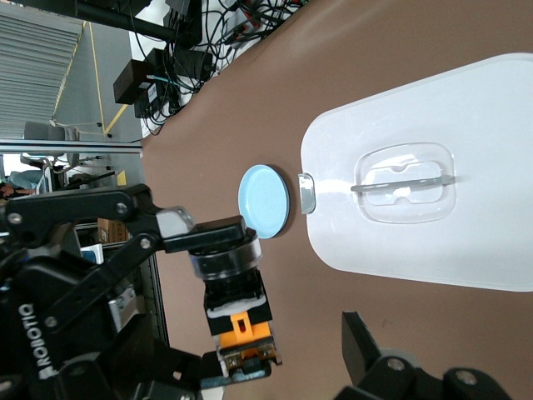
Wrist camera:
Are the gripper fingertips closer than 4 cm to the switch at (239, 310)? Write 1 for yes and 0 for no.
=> 1
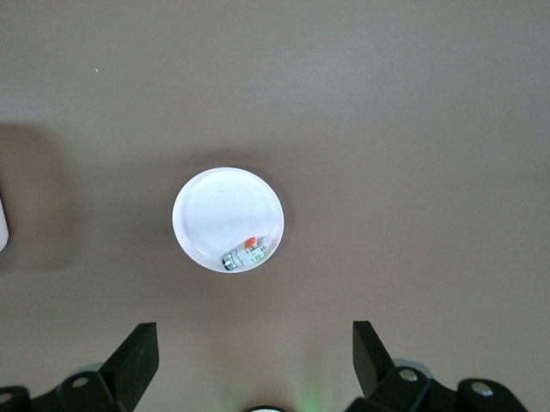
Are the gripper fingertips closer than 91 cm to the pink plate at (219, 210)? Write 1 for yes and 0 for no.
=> 1
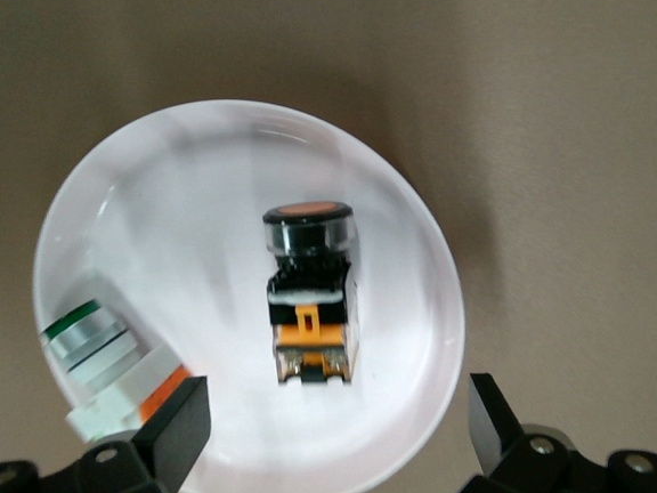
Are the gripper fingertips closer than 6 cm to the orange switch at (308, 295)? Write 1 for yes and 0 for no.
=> 1
